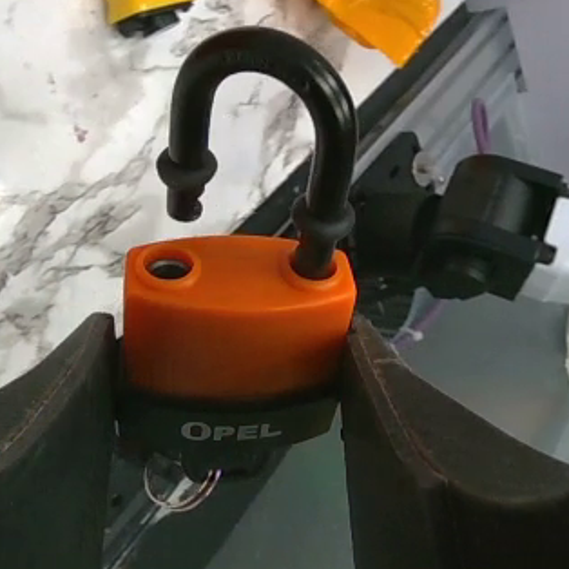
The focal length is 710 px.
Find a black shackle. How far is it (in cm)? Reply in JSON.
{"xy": [241, 51], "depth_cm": 10.7}
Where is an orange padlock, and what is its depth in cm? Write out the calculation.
Pixel: (236, 323)
Endpoints: (134, 248), (347, 259)
Span in the image = sqrt((347 - 134)**2 + (259 - 248)**2) = 213 px
Physical span ~ 3.9 cm
Depth = focal length * physical span / span in the image = 710 * 3.9 / 213 = 13.0 cm
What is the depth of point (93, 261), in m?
0.381
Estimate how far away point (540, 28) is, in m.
0.678
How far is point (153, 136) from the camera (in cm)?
40.5
